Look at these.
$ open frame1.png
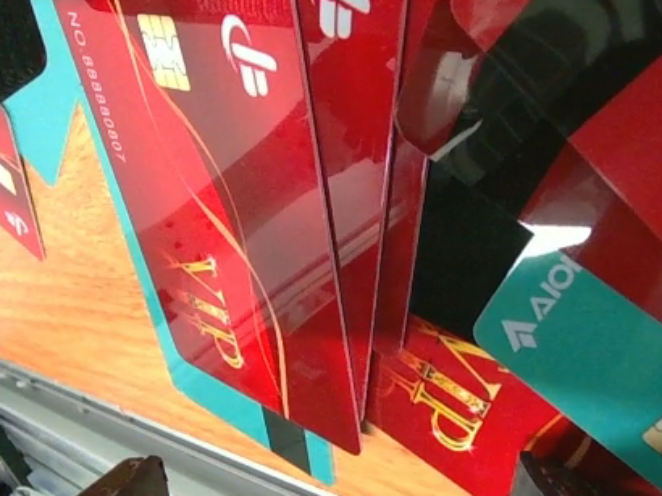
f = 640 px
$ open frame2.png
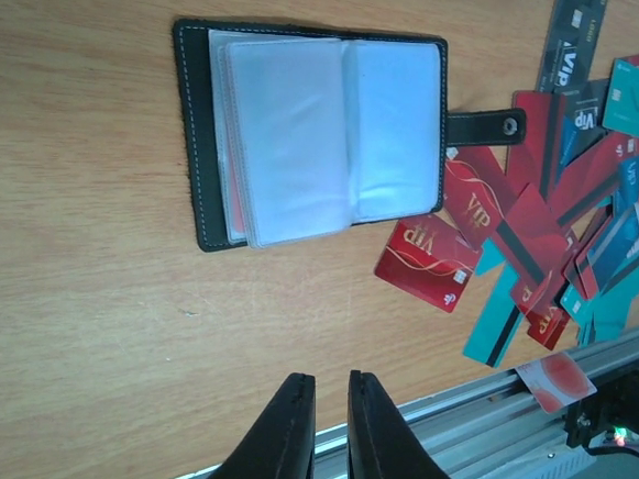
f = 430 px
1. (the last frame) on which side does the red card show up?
right
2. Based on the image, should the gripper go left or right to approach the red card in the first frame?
left
